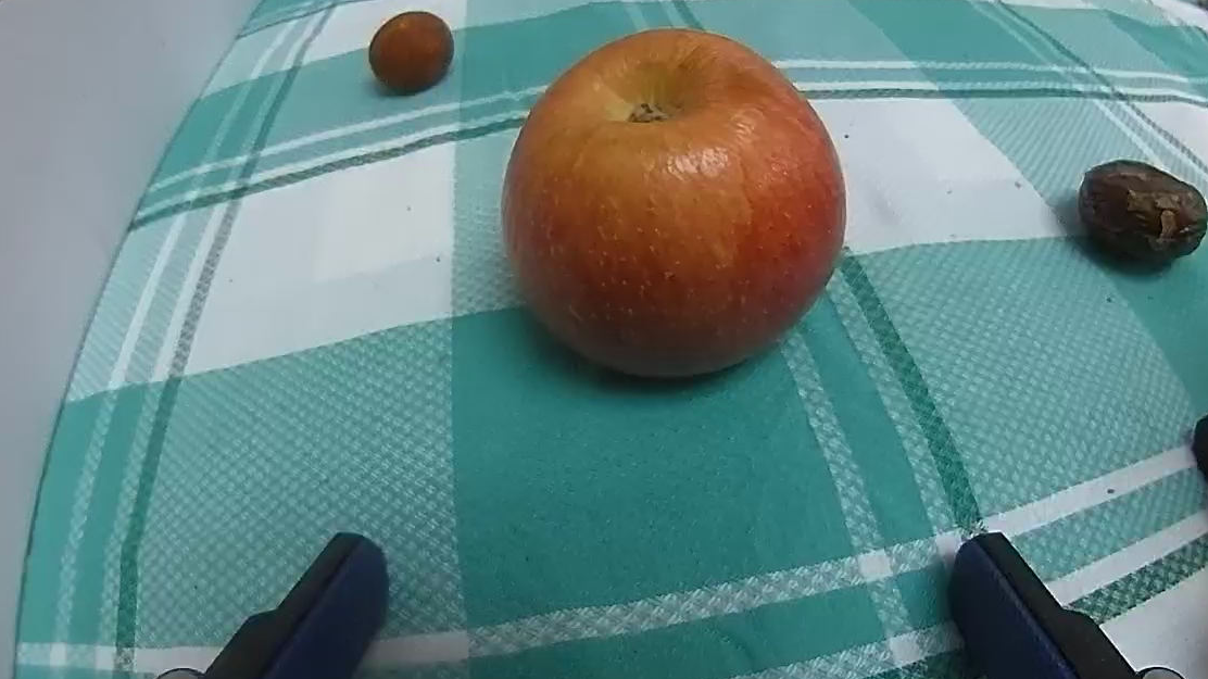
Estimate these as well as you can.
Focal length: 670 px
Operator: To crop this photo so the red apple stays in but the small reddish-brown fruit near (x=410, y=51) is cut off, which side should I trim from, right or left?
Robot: left
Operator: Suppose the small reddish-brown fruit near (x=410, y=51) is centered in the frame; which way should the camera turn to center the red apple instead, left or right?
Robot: right
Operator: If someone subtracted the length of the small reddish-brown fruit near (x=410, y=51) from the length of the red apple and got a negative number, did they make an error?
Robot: yes
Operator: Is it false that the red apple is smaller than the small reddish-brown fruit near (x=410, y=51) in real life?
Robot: yes
